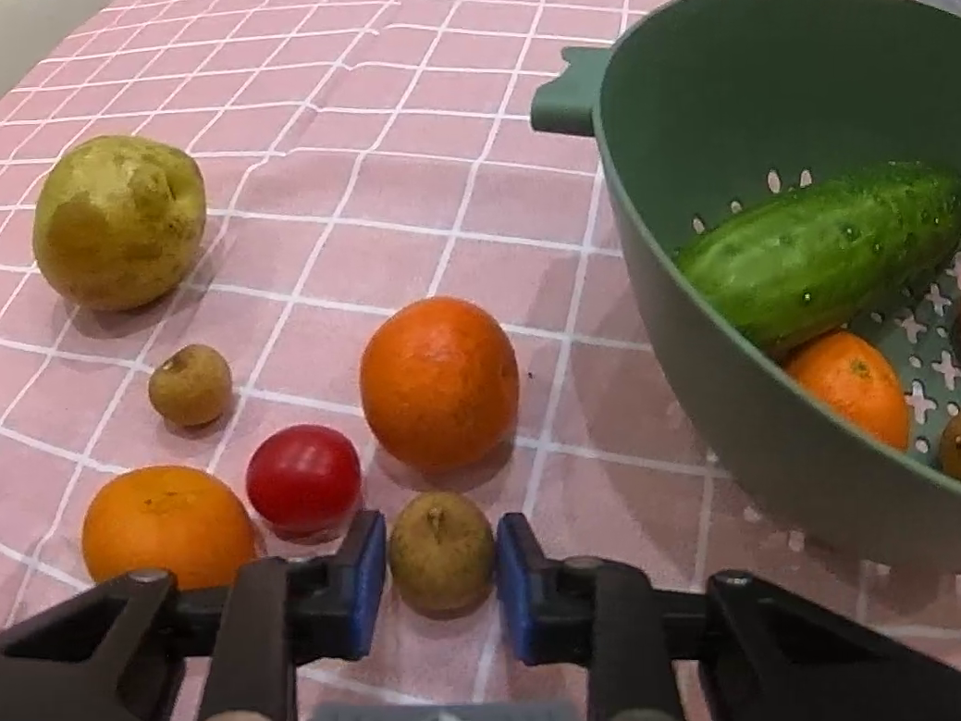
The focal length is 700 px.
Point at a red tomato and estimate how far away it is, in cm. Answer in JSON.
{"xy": [302, 479], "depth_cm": 17.8}
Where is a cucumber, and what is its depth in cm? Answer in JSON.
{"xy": [823, 252], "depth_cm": 14.5}
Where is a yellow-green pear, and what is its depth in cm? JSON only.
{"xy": [117, 221], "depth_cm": 21.6}
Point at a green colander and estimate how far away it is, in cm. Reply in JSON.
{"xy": [713, 48], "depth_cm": 19.8}
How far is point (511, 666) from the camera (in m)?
0.163
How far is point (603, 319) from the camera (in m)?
0.223
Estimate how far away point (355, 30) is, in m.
0.370
